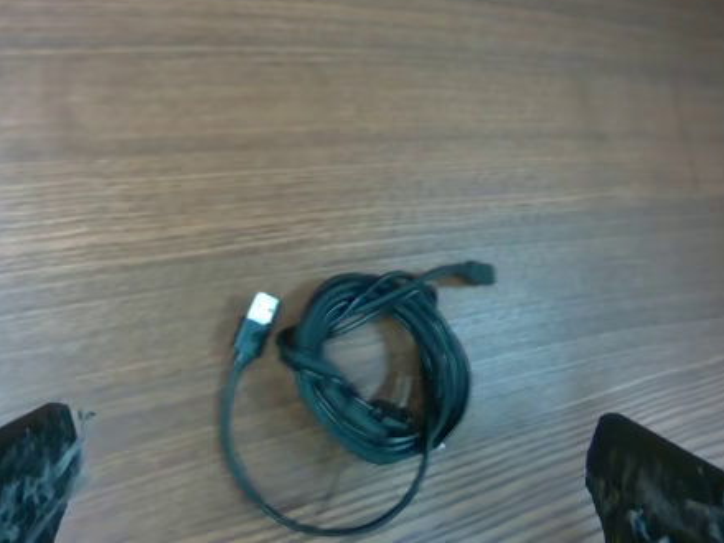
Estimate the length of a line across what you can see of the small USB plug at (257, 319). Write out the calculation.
Real size ≈ 3.4 cm
Opposite edges: (240, 363), (268, 294)
Size in the image = √((268 - 240)² + (363 - 294)²) = 74 px
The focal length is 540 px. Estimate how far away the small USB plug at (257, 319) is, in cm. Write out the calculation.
Distance = focal length · real size / size in the image = 540 · 3.4 / 74 = 24.8 cm
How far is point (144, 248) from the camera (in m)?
0.247
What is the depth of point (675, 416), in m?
0.355
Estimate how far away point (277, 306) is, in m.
0.265
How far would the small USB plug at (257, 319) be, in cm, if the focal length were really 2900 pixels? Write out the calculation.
Distance = focal length · real size / size in the image = 2900 · 3.4 / 74 = 133.2 cm
